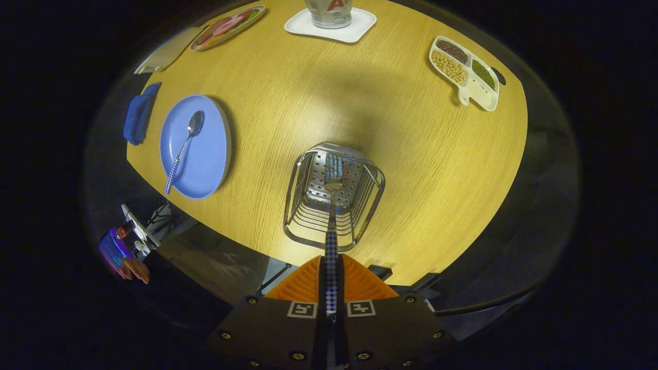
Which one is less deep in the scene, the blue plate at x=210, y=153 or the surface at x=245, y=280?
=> The blue plate at x=210, y=153
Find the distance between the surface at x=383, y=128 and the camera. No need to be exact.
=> Approx. 8 inches
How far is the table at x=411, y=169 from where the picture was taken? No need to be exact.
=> Approx. 9 inches
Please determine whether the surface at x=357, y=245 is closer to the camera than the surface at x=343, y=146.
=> No
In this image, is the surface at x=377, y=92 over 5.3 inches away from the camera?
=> Yes
